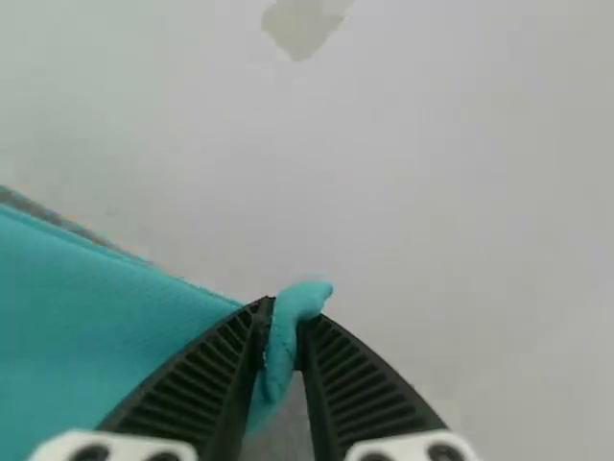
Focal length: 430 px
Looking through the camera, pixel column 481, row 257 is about 22.1 in away.
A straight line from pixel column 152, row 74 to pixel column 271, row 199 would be 7.2 in long.
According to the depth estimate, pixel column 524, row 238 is 21.3 in from the camera.
